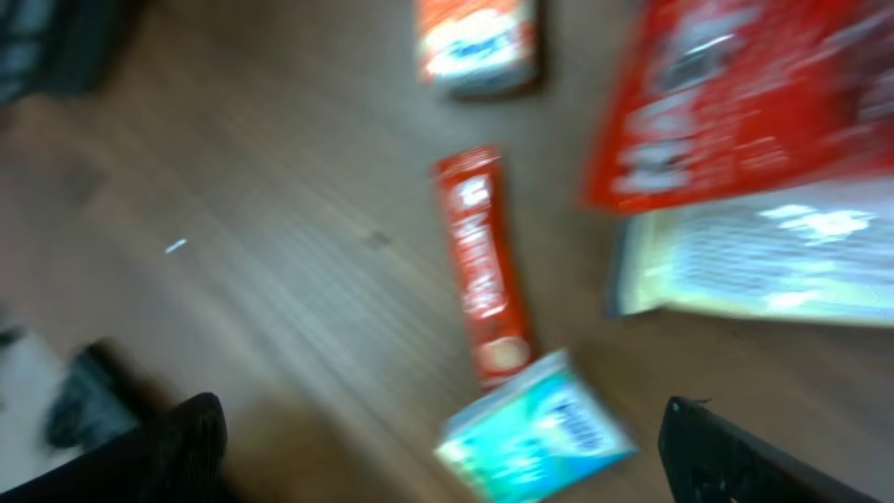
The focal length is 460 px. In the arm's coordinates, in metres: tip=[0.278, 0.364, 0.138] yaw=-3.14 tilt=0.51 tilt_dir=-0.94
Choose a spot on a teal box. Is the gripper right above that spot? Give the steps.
Teal box: pixel (538, 433)
Where the gripper would land: (532, 313)
Offset right in the picture ≈ 0.007 m
Offset up in the picture ≈ -0.048 m
Picture right, in the arm's axes = (cos(yaw), sin(yaw)) = (cos(-3.14), sin(-3.14)) = (-1.000, -0.002)
Picture up, in the arm's axes = (-sin(yaw), cos(yaw)) = (0.002, -1.000)
Move = offset right × picture right + offset up × picture up = 0.007 × (-1.000, -0.002) + (-0.048) × (0.002, -1.000) = (-0.007, 0.048) m
Goal = tip + move = (0.278, 0.364) + (-0.007, 0.048) = (0.271, 0.412) m
Length of the move = √((-0.007)² + 0.048²) = 0.049 m
Lined up (within 0.02 m)? 0.049 ≥ 0.02, so no
